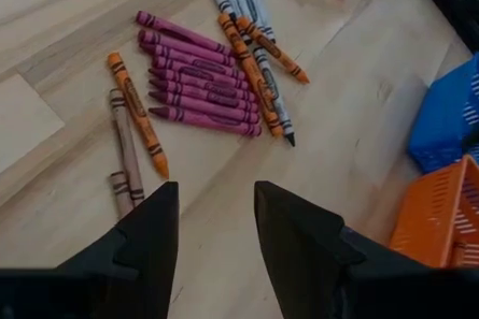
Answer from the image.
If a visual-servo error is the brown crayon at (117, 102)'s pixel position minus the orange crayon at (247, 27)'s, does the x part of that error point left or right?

Left.

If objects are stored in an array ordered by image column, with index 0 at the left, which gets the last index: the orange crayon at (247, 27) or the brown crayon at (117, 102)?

The orange crayon.

